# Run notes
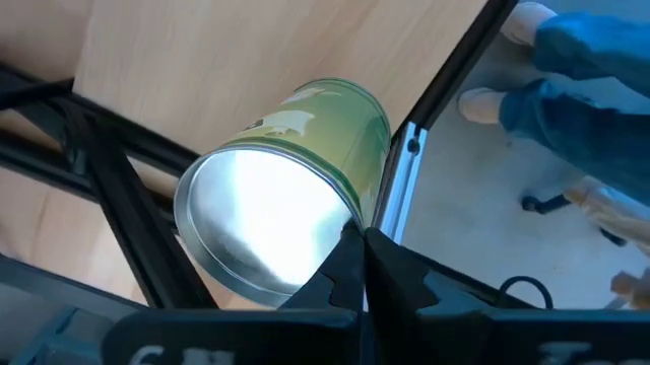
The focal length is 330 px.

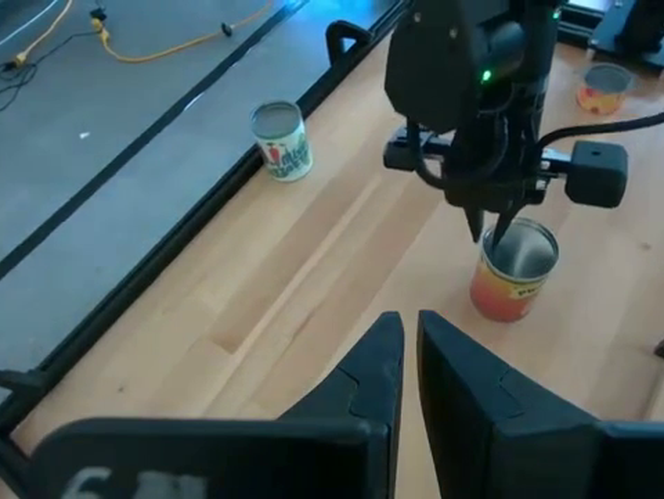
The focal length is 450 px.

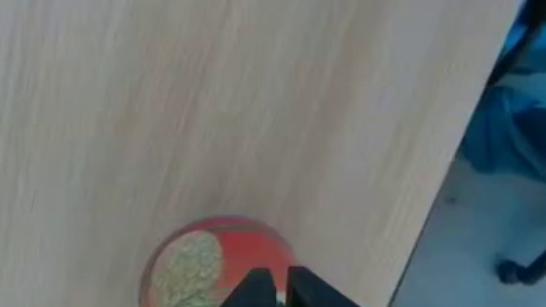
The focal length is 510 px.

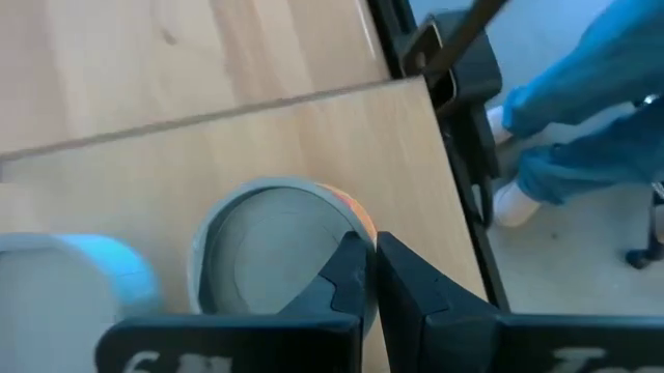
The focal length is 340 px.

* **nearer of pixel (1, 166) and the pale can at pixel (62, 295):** The pale can at pixel (62, 295)
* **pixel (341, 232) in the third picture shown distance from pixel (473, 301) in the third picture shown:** 46.8in
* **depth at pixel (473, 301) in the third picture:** 49.5in
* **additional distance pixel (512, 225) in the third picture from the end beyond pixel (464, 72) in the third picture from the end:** 6.8in
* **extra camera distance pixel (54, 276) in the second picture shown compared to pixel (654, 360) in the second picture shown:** 49.8in
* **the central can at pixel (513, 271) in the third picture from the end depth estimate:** 15.3in
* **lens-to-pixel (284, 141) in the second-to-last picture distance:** 7.7in
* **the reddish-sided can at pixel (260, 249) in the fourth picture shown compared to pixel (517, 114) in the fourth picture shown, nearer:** The reddish-sided can at pixel (260, 249) in the fourth picture shown
